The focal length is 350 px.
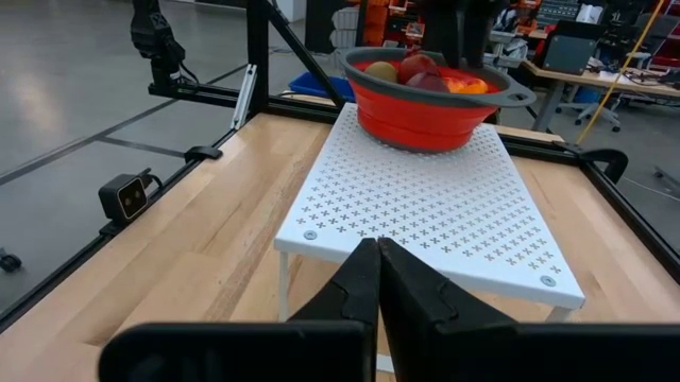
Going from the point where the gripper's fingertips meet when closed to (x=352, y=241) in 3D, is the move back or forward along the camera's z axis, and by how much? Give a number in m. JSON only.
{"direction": "forward", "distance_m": 0.142}

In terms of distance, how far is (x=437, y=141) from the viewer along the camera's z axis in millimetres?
358

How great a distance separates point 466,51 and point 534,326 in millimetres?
427

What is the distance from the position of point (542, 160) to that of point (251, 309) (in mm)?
697

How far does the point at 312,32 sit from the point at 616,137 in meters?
3.628

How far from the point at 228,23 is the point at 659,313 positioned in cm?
654.8

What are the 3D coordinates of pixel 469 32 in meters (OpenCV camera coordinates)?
(0.145, -0.187, 0.391)

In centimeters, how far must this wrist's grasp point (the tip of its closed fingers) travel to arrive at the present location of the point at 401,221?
17.2

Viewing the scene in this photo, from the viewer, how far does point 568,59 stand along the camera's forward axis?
2.161 meters

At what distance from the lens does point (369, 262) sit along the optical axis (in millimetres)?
84

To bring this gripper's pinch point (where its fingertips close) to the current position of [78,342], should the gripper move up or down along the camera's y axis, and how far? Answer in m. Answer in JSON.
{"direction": "down", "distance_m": 0.115}

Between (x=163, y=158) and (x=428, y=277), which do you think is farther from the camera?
(x=163, y=158)

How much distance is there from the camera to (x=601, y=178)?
673mm

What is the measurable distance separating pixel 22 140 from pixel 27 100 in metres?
0.830

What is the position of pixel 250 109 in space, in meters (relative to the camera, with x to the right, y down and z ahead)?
(-0.214, -0.197, 0.793)

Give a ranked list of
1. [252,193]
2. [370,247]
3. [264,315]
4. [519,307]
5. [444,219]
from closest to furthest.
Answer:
1. [370,247]
2. [444,219]
3. [264,315]
4. [519,307]
5. [252,193]

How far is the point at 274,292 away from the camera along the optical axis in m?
0.376

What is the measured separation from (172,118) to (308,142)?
2.631 meters

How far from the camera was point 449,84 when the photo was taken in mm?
384

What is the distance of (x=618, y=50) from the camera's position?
2.532 meters

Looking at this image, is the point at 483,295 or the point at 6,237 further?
the point at 6,237

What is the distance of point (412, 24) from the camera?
2540 millimetres

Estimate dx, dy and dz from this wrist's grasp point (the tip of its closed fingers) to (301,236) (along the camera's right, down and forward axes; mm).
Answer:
(-41, 12, 142)

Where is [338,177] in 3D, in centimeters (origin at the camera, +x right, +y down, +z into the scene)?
(-0.4, -1.6, 32.2)

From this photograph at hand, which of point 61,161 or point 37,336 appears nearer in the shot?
point 37,336

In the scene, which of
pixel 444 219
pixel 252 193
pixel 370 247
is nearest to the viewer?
pixel 370 247

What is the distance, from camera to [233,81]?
3648 millimetres
